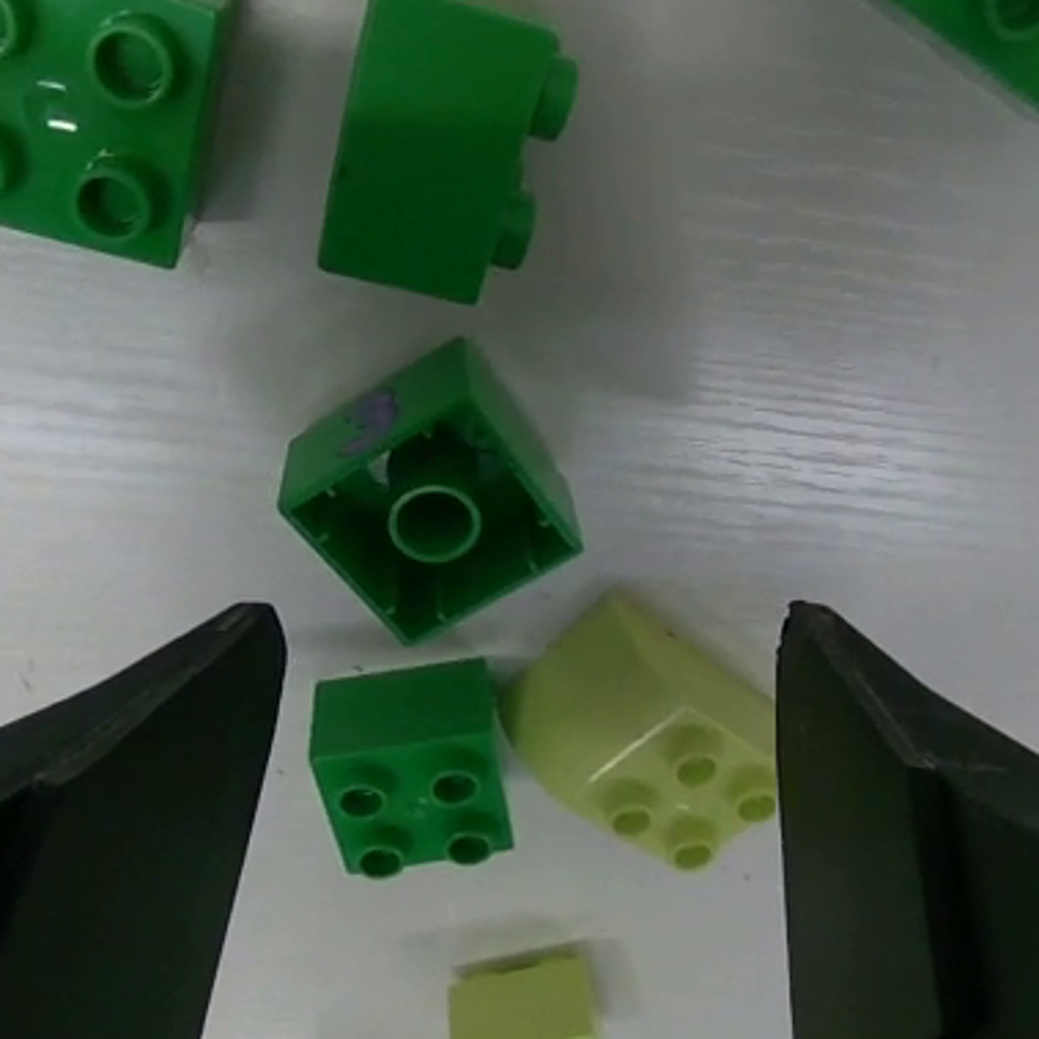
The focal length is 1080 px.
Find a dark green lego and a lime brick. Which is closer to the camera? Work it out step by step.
Dark green lego: pixel (15, 58), depth ≈ 11.6 cm
Lime brick: pixel (629, 722), depth ≈ 18.6 cm
Compare the depths: 11.6 < 18.6
Closer to the camera: dark green lego
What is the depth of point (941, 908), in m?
0.076
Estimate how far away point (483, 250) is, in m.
0.122
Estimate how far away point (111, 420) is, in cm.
16.3
